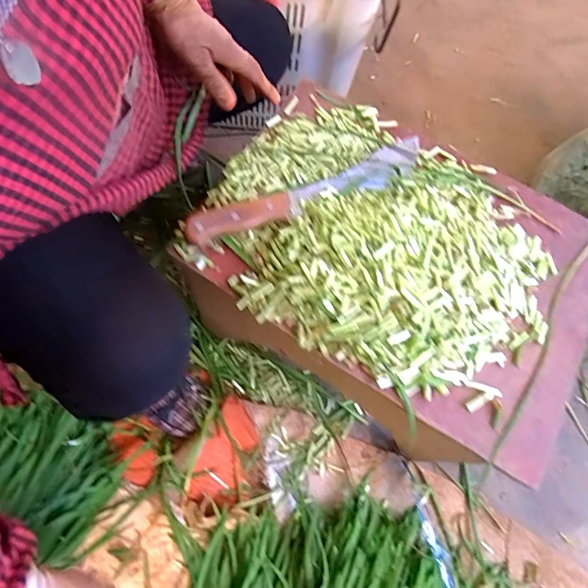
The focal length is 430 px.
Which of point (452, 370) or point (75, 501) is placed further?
point (75, 501)

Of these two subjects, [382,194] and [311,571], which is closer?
[382,194]

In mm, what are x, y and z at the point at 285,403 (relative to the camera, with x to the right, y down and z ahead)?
(-14, 180, 718)

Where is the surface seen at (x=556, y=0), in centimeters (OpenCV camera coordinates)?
(61.7, -69.1, 103.1)

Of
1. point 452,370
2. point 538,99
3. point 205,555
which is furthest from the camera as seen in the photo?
point 538,99

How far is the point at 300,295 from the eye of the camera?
1.459 ft

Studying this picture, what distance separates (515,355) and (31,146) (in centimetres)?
47.7

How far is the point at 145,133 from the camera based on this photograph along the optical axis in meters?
0.441

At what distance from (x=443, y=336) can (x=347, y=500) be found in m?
0.358

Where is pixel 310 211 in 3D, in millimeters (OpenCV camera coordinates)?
(19, -91, 478)

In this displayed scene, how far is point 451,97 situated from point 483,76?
0.339 feet

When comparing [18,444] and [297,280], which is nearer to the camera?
[297,280]

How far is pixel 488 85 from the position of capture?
1003 mm

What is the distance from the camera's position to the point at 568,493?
2.333ft

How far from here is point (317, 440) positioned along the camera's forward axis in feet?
2.284

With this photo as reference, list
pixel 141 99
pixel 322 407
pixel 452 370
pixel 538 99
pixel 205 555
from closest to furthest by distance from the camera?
pixel 141 99
pixel 452 370
pixel 205 555
pixel 322 407
pixel 538 99

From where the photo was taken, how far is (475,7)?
1076 millimetres

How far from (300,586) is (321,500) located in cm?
11.9

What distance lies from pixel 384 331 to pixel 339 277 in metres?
0.071

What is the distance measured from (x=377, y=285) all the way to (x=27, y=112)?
32.6cm

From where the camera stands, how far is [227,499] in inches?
25.54

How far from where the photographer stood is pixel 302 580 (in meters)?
0.588

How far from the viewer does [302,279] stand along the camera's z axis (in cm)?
44.8
